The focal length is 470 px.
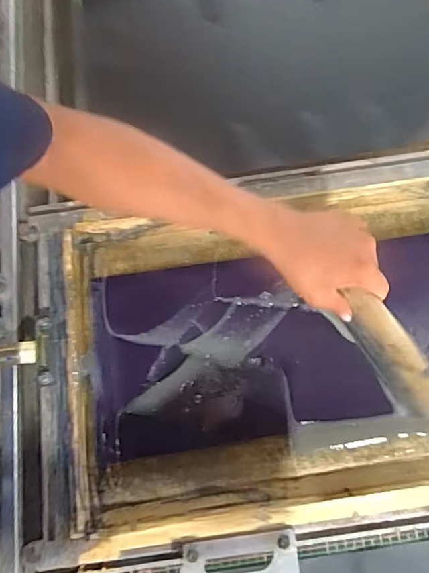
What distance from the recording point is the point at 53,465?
0.567 m

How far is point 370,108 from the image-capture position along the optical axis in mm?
607

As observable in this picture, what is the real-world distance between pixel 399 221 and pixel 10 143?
0.446m

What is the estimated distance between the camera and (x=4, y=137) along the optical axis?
0.337m

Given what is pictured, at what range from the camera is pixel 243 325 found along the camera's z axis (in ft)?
1.895

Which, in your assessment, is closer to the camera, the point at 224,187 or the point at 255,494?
the point at 224,187

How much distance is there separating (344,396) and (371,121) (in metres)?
0.363

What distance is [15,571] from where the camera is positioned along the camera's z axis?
55.8 cm

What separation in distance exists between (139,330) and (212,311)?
0.093m

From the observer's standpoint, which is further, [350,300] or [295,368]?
[295,368]

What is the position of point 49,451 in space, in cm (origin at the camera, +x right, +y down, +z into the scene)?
(-18.1, 18.4, 57.0)

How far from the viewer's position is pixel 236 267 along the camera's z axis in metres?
0.593

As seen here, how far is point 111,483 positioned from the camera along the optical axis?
57.1cm

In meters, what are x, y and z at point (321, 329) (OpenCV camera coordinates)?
(0.133, 0.050, 0.562)

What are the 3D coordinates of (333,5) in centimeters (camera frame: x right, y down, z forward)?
(17.2, -40.5, 63.0)

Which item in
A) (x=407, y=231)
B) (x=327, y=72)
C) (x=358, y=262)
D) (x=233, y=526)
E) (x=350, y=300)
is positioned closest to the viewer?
(x=358, y=262)

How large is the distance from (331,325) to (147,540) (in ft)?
1.015

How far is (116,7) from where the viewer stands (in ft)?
2.227

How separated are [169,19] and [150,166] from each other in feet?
1.306

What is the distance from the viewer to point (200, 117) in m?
0.662

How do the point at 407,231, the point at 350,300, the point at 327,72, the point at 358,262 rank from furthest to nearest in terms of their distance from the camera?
the point at 327,72
the point at 407,231
the point at 350,300
the point at 358,262

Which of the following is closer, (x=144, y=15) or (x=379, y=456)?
(x=379, y=456)

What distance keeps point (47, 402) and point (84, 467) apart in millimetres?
86
